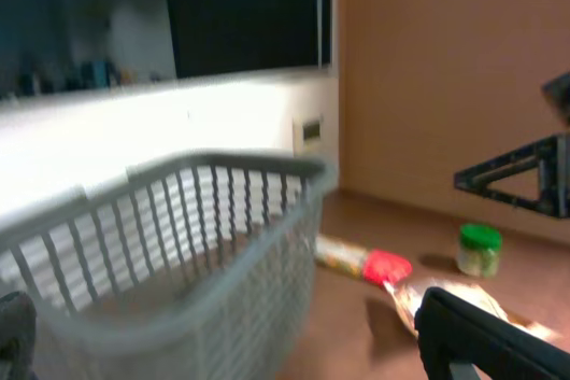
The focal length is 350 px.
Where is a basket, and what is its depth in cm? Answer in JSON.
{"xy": [160, 266], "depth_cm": 60.6}
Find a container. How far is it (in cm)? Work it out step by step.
Position in the image: (481, 238)
Endpoints: (476, 276), (482, 225)
Apparent size = √((482 - 476)² + (276 - 225)²) = 51 px
True size ≈ 10.3 cm
Distance from the camera = focal length · true size / apparent size = 350 · 10.3 / 51 = 70.7 cm
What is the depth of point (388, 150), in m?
1.040
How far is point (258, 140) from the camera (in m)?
0.900
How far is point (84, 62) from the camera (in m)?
0.669
